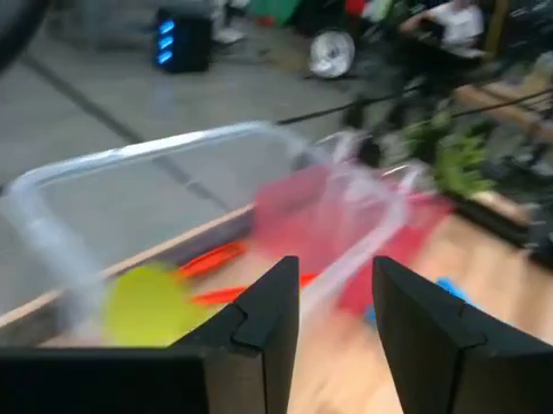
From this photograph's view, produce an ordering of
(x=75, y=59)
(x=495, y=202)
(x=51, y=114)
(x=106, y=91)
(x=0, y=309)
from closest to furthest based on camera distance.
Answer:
(x=0, y=309) < (x=495, y=202) < (x=51, y=114) < (x=106, y=91) < (x=75, y=59)

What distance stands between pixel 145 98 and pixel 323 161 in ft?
9.20

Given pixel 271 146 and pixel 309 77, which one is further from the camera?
pixel 309 77

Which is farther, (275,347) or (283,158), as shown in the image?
(283,158)

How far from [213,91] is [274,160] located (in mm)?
3109

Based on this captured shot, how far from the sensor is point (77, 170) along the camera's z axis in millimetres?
264

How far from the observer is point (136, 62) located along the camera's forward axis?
3.42 meters

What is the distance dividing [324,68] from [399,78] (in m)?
0.79

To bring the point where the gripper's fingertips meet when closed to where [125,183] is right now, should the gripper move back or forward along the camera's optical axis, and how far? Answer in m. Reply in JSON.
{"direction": "forward", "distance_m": 0.190}

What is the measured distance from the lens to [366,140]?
36.1cm

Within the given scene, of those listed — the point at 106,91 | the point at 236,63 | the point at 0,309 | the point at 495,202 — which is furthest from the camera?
the point at 236,63

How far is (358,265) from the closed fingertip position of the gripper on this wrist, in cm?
14.6

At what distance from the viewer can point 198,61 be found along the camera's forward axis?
3.52 m

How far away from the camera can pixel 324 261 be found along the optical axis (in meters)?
0.41

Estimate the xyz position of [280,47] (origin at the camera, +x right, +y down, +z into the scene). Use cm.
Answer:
(6.0, -203.2, 476.7)

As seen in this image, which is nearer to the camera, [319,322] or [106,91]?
[319,322]

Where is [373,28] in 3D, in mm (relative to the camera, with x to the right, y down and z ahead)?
(1018, -1867, 3821)

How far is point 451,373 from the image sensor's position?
5.9cm

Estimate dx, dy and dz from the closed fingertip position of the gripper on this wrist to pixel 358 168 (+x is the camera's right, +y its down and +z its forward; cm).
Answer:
(6.5, -5.9, 26.2)

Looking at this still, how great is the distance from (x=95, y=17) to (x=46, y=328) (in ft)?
11.75

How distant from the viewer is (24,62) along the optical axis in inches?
112.38

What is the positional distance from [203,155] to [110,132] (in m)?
2.24

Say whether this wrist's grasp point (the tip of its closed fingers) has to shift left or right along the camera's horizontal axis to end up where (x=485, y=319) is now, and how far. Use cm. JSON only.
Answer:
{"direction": "right", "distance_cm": 2.0}

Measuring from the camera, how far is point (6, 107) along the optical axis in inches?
90.70

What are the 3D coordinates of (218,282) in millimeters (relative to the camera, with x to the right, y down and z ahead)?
(-61, 80, 401)

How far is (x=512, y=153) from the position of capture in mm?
2785

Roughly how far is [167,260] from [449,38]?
3.77m
